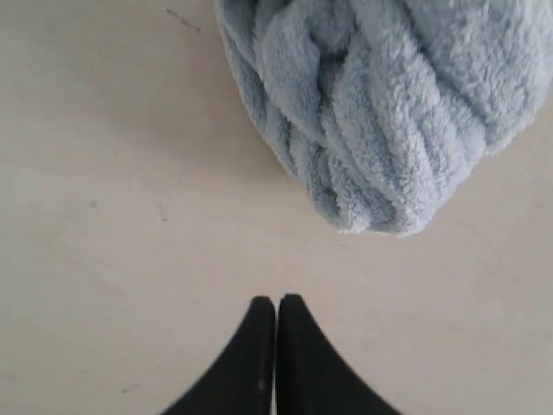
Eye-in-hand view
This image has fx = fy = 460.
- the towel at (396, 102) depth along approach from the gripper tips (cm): 4.6
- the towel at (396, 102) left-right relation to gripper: right
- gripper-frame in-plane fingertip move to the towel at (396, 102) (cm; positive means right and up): (3.7, 5.1)
